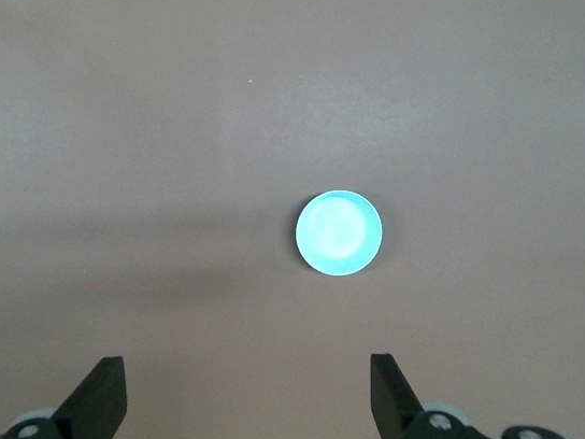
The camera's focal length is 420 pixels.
- what is distance of the spot at pixel (208, 297) to the camera
Report lengths in millimetres. Just the number.
= 628
- Calculate the distance from the spot at pixel (259, 245) to the spot at pixel (504, 267). Report lengths in millimetres. Just the number.
= 372
- What is the Euclidean distance between the spot at pixel (208, 297) and the spot at pixel (283, 391) in millimetres? Just the number.
= 189
- I'd like to know the distance between the spot at pixel (451, 277) and the spot at pixel (133, 268). Report lengths in millimetres. Just the number.
= 479
- Camera-to-spot at pixel (451, 277) range in millimetres? Just the number.
= 639
- For the spot at pixel (504, 267) and the spot at pixel (74, 421), how much farther from the camera is the first in millimetres? Just the number.
= 527
